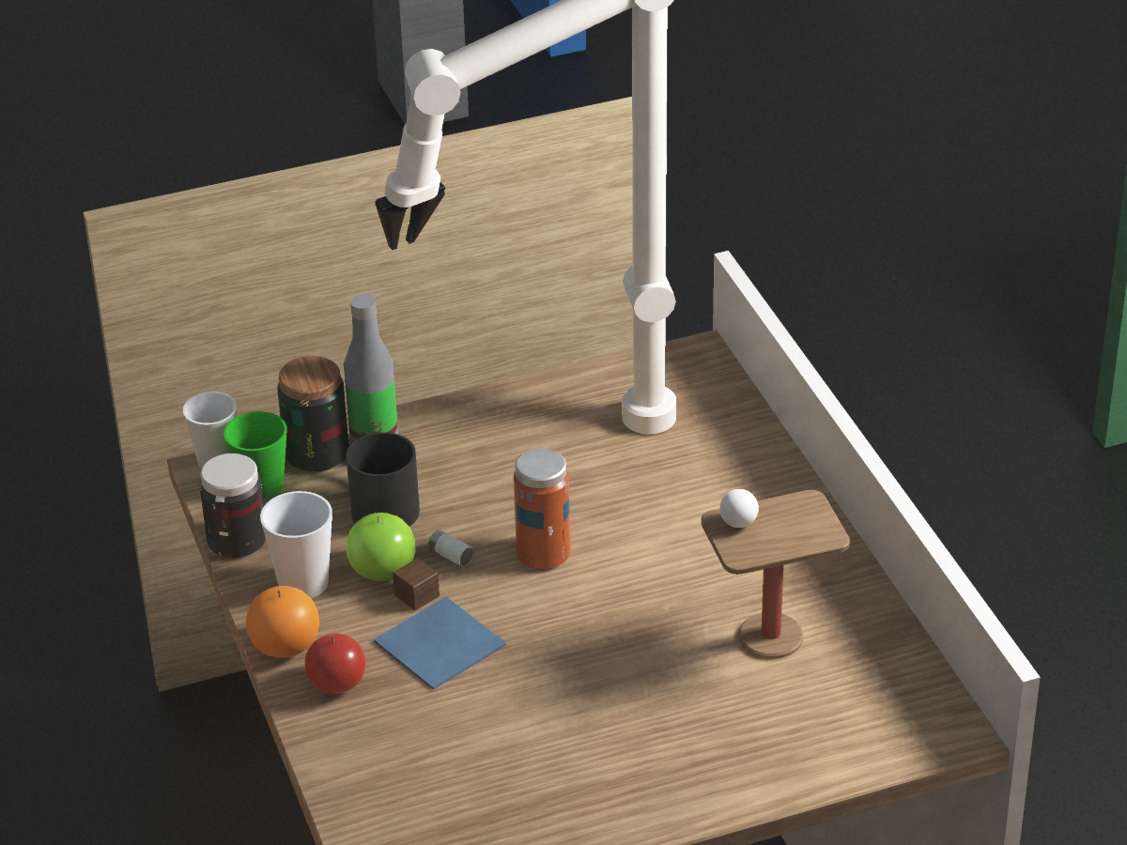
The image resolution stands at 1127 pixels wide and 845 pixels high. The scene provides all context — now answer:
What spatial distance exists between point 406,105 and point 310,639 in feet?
7.661

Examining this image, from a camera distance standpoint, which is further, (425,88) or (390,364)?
(390,364)

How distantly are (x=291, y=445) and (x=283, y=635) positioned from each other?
1.174 ft

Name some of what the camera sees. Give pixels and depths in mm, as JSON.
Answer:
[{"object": "tile", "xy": [439, 642], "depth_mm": 3109}, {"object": "cup", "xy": [260, 446], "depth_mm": 3341}]

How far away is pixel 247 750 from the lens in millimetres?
3968

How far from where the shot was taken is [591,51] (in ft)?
18.064

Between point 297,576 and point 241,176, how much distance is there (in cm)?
214.3

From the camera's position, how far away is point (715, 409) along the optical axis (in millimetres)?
3443

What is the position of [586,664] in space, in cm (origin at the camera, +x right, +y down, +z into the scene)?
(2.6, 27.4, 308.2)

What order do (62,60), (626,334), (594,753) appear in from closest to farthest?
(594,753), (626,334), (62,60)

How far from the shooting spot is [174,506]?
12.698 ft

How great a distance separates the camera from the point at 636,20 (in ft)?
10.036

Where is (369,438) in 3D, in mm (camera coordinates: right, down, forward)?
(-233, 20, 3273)

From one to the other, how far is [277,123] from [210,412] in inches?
79.91

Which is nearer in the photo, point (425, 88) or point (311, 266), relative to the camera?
point (425, 88)

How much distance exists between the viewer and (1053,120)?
207.32 inches

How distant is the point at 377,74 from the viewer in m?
5.451

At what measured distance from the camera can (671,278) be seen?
487.8 cm
